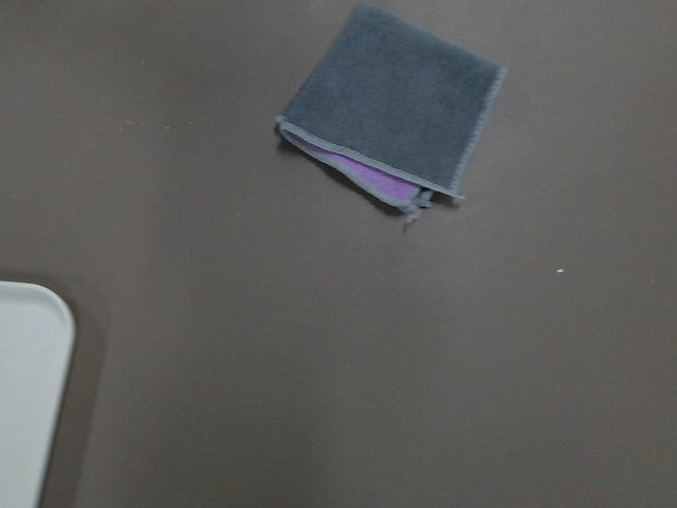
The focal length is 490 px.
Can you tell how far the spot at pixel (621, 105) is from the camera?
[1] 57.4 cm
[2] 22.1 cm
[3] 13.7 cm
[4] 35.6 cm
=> 4
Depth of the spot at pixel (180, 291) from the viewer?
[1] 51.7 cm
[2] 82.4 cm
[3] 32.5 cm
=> 3
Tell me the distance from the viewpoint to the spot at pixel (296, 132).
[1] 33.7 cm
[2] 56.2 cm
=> 1
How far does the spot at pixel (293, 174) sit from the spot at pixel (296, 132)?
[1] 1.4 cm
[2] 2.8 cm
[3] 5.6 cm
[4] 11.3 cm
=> 2
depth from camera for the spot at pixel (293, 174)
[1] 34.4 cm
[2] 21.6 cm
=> 1
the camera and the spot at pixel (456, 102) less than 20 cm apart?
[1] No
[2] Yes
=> 1
